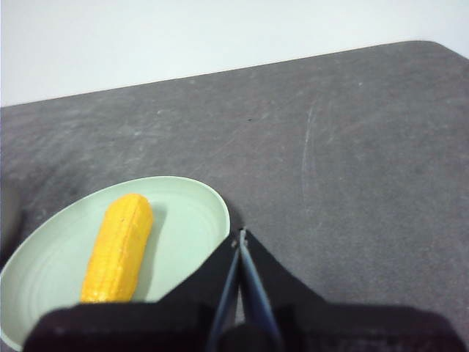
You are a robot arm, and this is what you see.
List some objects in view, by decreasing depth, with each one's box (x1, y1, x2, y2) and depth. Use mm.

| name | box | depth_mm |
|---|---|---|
| dark gray object | [1, 42, 469, 343] | 362 |
| light green plate | [1, 177, 229, 351] | 303 |
| yellow toy corn | [81, 194, 153, 303] | 251 |

